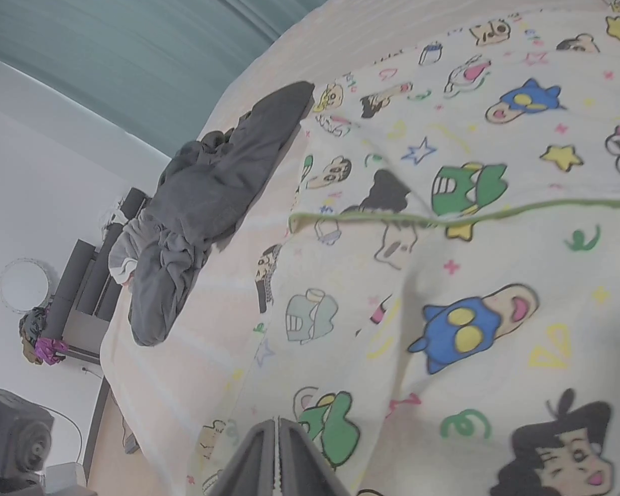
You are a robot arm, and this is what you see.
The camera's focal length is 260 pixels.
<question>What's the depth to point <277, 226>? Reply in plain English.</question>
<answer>Around 0.27 meters.</answer>
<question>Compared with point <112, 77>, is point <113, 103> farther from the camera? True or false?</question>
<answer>true</answer>
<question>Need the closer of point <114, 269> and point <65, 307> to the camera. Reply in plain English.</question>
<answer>Should be point <114, 269>.</answer>
